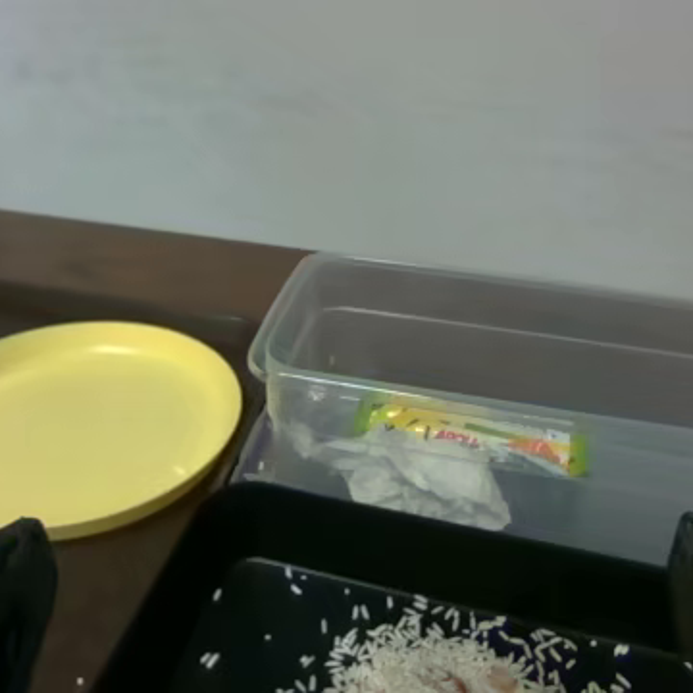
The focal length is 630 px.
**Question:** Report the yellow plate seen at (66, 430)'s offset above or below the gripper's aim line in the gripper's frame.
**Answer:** down by 12.4 cm

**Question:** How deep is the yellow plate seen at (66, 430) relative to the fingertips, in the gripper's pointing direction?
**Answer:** ~23.4 cm

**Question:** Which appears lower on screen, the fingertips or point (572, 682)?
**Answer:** point (572, 682)

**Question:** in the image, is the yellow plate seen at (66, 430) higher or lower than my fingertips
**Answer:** higher

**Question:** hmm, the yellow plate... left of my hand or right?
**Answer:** left

